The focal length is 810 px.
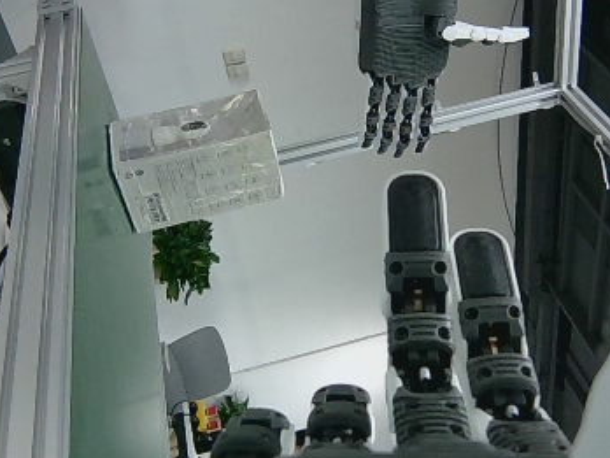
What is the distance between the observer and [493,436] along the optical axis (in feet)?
0.624

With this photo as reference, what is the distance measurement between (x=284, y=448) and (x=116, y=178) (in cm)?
81.5

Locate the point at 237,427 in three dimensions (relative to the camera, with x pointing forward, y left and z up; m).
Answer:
(0.198, 0.016, -0.048)

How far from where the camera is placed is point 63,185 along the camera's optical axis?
0.699 metres

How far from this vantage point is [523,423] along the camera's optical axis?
0.204 metres

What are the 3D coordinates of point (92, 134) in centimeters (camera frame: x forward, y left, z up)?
(89.7, 23.1, 10.3)

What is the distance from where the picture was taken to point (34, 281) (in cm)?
59.9

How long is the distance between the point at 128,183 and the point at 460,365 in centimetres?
81.0

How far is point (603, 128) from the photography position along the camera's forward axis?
1315 mm

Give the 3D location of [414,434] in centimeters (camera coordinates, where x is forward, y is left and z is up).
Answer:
(20.1, -2.7, -5.1)

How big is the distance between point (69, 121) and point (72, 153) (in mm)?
41

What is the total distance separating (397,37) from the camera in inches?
29.73

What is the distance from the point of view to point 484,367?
213 mm

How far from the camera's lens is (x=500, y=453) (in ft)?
0.364

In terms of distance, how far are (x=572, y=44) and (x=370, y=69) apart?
68.4 centimetres

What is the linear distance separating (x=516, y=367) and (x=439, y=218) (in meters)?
0.050

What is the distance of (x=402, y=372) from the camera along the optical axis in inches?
7.87
